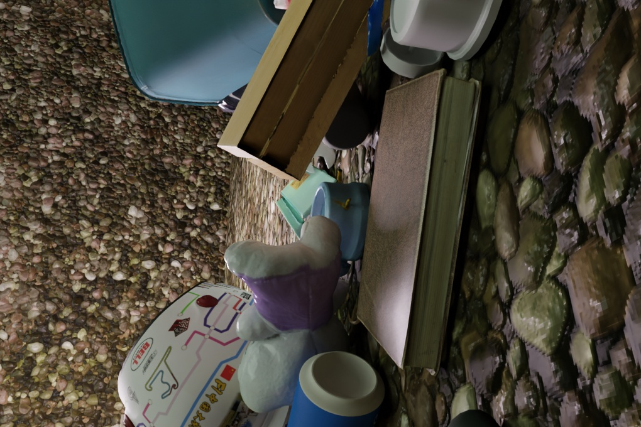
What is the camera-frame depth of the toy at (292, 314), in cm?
58.4
